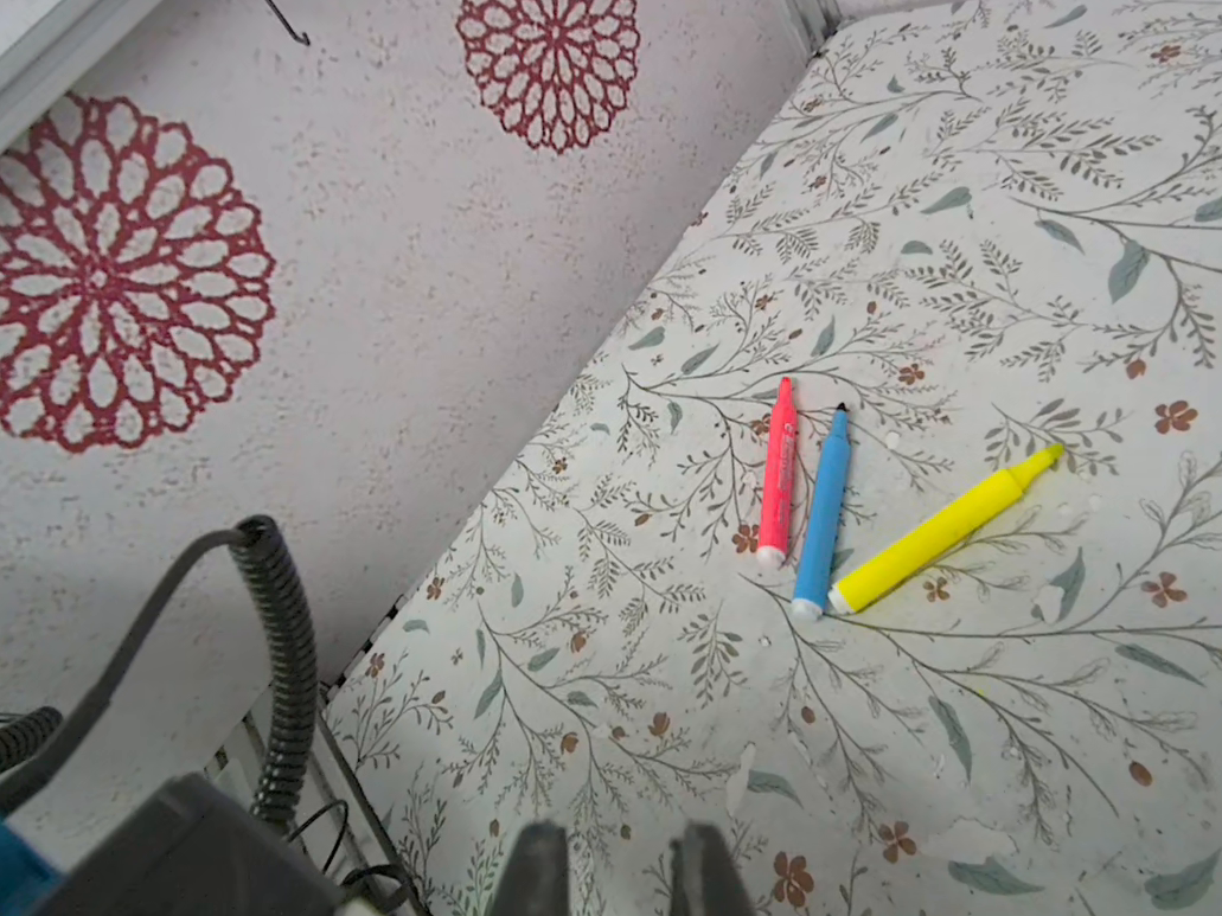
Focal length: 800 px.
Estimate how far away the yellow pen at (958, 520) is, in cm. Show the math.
Actual span ≈ 12.4 cm
Endpoints: (832, 607), (1062, 450)
Span in the image = √((1062 − 832)² + (607 − 450)²) = 278 px
Distance from the camera = focal length × actual span / span in the image = 800 × 12.4 / 278 = 35.7 cm
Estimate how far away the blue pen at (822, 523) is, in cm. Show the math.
Actual span ≈ 11.8 cm
Endpoints: (805, 622), (844, 407)
Span in the image = √((844 − 805)² + (622 − 407)²) = 219 px
Distance from the camera = focal length × actual span / span in the image = 800 × 11.8 / 219 = 43.1 cm
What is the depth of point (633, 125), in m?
0.708
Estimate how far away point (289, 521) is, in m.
0.606
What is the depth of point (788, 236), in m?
0.586
